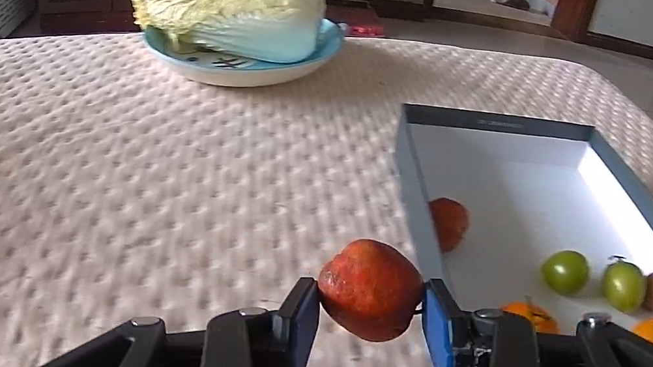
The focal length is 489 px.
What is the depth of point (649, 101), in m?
2.072
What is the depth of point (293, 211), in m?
0.301
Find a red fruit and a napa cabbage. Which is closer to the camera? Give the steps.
Red fruit: at (370, 289), depth ≈ 13.7 cm
Napa cabbage: at (233, 16), depth ≈ 41.8 cm
Compare the depths: 13.7 < 41.8
Closer to the camera: red fruit
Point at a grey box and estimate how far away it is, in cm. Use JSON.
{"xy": [414, 173], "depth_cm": 29.3}
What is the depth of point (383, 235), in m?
0.297
